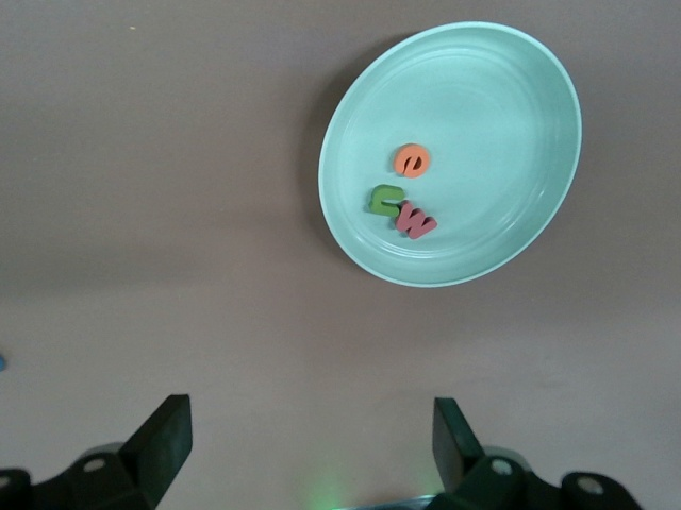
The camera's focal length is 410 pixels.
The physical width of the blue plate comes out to 8 inches.
